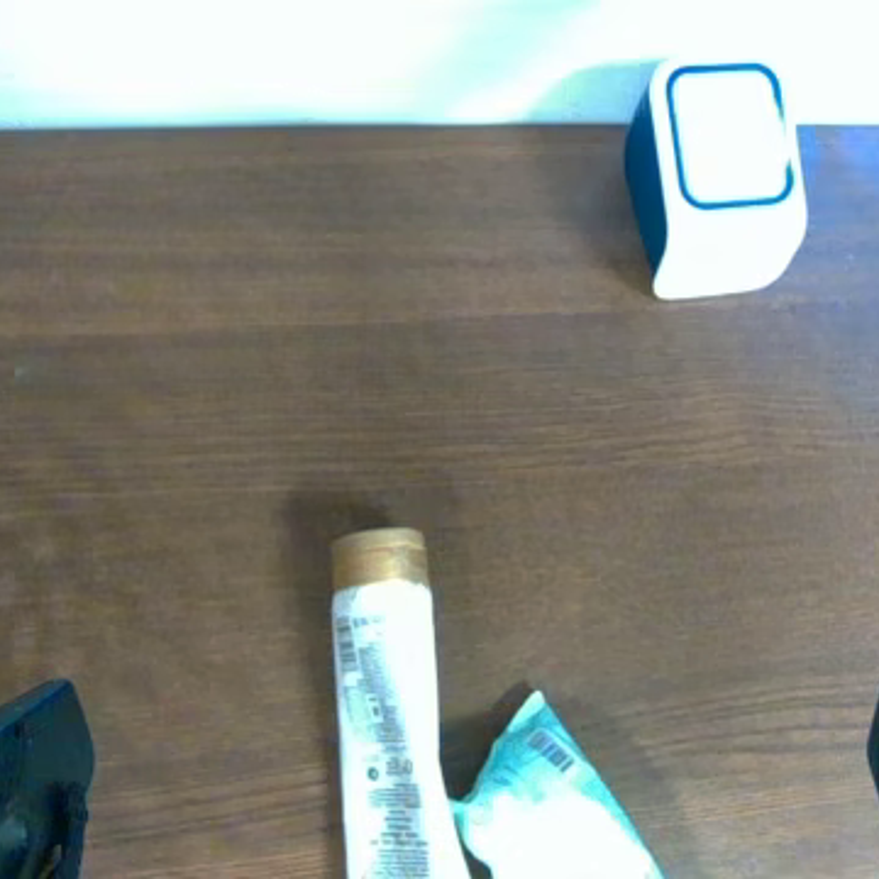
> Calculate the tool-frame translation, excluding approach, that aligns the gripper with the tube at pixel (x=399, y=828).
Roughly 3.9 cm left and 23.4 cm down.
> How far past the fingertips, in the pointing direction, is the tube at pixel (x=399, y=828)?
About 16.6 cm along the axis.
